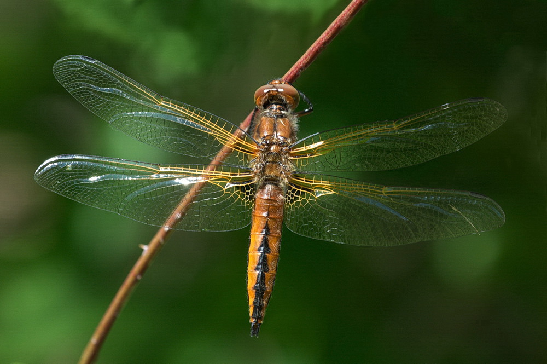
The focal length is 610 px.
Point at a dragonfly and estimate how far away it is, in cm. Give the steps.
Pixel: (271, 170)
Endpoints: (47, 160), (500, 209)
Size in the image = √((500 − 47)² + (209 − 160)²) = 456 px
True size ≈ 7.2 cm
Distance = focal length × true size / size in the image = 610 × 7.2 / 456 = 9.6 cm
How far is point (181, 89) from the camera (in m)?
0.125
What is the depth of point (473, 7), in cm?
12.3
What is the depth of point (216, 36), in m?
0.126
